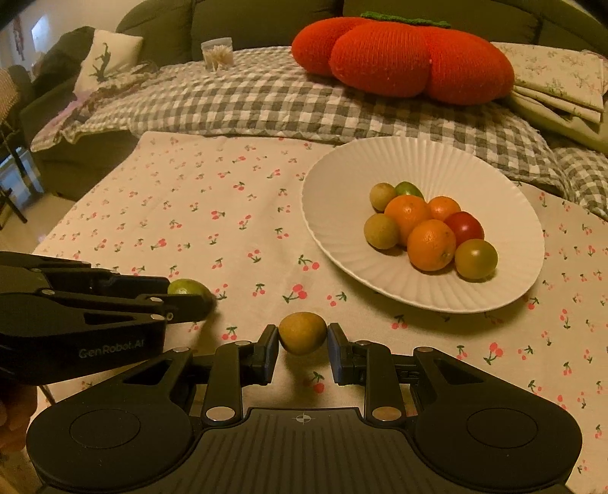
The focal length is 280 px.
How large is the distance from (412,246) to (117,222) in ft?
1.05

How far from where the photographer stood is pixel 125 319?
0.346 feet

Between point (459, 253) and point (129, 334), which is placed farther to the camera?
point (459, 253)

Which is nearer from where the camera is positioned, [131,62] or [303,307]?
[303,307]

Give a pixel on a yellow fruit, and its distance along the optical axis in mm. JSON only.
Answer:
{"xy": [302, 333], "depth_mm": 131}

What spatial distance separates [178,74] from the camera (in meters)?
0.65

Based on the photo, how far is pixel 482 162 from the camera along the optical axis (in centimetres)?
24.2

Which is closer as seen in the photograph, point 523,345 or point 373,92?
point 523,345

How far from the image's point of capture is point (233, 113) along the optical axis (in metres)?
0.37

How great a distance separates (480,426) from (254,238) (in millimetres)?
220

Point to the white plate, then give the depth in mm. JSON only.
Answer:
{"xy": [437, 167], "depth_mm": 263}

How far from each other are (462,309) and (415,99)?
12.46 inches

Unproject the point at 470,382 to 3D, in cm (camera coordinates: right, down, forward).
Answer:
(4.9, 3.5, 6.8)

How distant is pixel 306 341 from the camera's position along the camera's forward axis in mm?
131

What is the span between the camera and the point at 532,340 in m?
0.16

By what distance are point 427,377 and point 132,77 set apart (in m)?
1.09

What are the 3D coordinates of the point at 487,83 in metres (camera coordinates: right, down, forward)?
(0.231, -0.227, 0.249)

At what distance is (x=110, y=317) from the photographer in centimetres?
9.8

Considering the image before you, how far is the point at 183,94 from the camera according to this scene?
406mm
